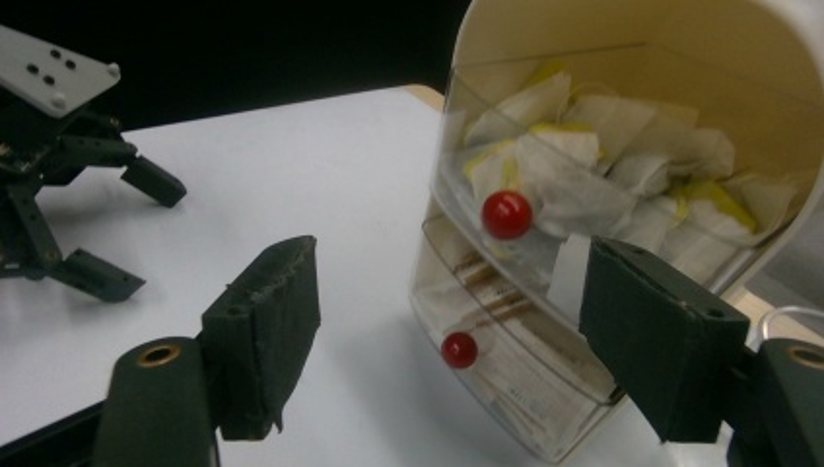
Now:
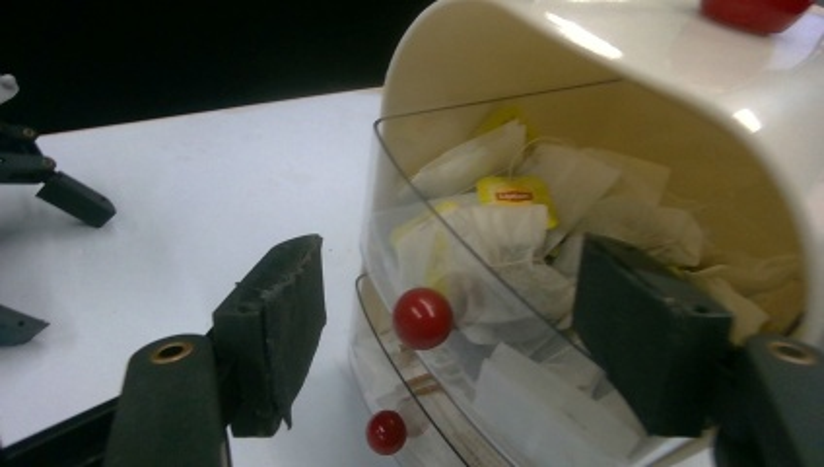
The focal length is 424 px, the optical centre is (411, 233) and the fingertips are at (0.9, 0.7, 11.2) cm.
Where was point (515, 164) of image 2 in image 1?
[561, 113]
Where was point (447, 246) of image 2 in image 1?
[516, 167]
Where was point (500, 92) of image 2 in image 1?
[546, 49]
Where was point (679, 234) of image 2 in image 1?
[714, 149]
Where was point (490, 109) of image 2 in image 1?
[537, 66]
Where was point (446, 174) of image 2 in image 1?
[504, 118]
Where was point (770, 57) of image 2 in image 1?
out of view
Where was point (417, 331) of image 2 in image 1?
[505, 224]
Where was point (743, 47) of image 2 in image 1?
out of view
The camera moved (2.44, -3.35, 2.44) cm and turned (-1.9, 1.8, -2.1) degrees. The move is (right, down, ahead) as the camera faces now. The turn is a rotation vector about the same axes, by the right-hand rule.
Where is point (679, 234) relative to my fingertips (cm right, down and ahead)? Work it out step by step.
Same point in image 1: (714, 149)
Lens distortion: small
Corrected for the turn = (714, 149) rotated by (1.9, -1.8, 2.1) degrees = (699, 147)
Parallax in y = 147 - 234 = -87 px
Pixels from centre = 147 - 233 = -86 px
Depth = (focal length × move down - pixels from centre × move ahead) / parallax = (424 × (-3.35) - (-86) × 2.44) / (-87) = (-1420.4 - (-209.84)) / (-87) = -1210.56 / (-87) = 13.9 cm
Right of the camera = (x - centre x) × depth / focal length = (679 - 411) × 13.9 / 424 = 8.8 cm
Down from the camera = (y - centre y) × depth / focal length = (234 - 233) × 13.9 / 424 = 0.0 cm
Offset = (right, down, depth) - fingertips = (8.8, 0.0, 13.9) - (0.9, 0.7, 11.2) = (7.9, -0.7, 2.7) cm
Between the fingers? no
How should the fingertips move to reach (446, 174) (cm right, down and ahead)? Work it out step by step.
Same point in image 1: (504, 118)
Lens distortion: small
Corrected for the turn = (504, 118) rotated by (1.9, -1.8, 2.1) degrees = (495, 107)
Parallax in y = 107 - 174 = -67 px
Pixels from centre = 107 - 233 = -126 px
Depth = (focal length × move down - pixels from centre × move ahead) / parallax = (424 × (-3.35) - (-126) × 2.44) / (-67) = (-1420.4 - (-307.44)) / (-67) = -1112.96 / (-67) = 16.6 cm
Right of the camera = (x - centre x) × depth / focal length = (446 - 411) × 16.6 / 424 = 1.4 cm
Down from the camera = (y - centre y) × depth / focal length = (174 - 233) × 16.6 / 424 = -2.3 cm
Offset = (right, down, depth) - fingertips = (1.4, -2.3, 16.6) - (0.9, 0.7, 11.2) = (0.5, -3.0, 5.4) cm
Between the fingers? no
